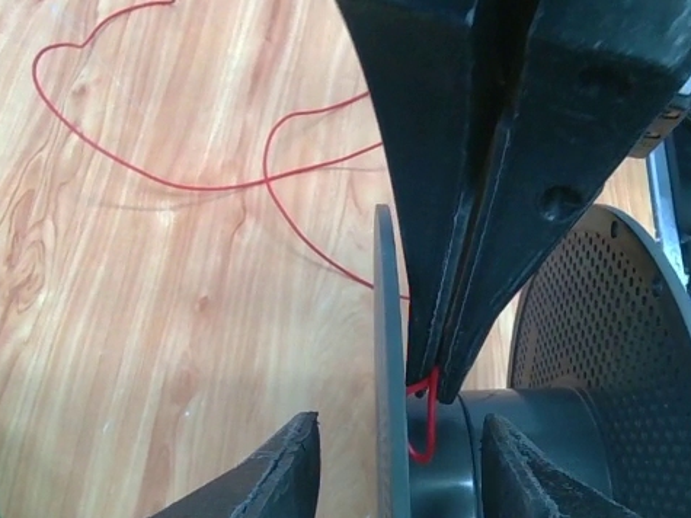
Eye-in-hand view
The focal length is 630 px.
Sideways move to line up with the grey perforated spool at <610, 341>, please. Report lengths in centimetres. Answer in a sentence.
The lateral offset of the grey perforated spool at <610, 341> from the gripper fingertips is 6.0 cm to the right.
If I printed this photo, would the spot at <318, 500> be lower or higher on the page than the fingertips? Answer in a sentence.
In the photo, the spot at <318, 500> appears lower than the fingertips.
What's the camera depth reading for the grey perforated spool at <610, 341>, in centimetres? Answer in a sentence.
Relative to the camera, the grey perforated spool at <610, 341> sits at a depth of 17.9 cm.
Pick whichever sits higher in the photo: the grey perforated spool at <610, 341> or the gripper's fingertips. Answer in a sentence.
The grey perforated spool at <610, 341> is higher in the photo.
